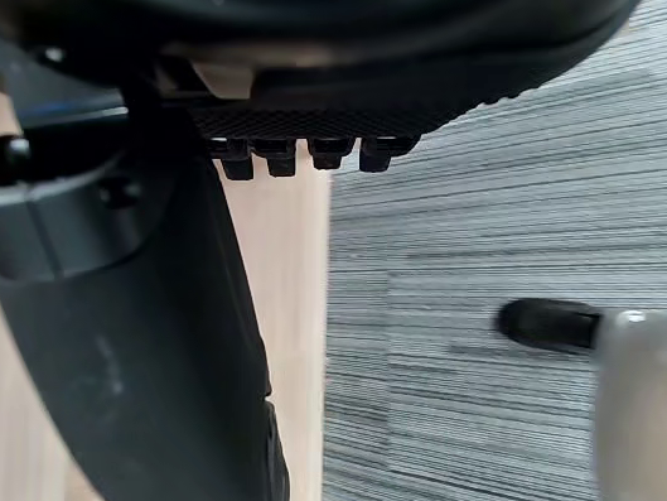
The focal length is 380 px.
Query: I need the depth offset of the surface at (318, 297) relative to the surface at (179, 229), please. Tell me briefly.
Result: Roughly 0.621 m farther from the camera.
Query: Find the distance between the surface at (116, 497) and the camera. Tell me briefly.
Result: 0.066 m.
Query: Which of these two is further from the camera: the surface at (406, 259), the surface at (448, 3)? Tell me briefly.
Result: the surface at (406, 259)
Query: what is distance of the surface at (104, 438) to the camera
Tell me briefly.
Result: Somewhere near 0.059 m.
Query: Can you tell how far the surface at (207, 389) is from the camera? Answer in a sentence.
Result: Its depth is about 0.062 m.
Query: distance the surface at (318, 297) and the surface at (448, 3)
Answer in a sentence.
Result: My estimate is 0.641 m.
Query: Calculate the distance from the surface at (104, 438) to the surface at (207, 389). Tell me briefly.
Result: Looks like 0.018 m.
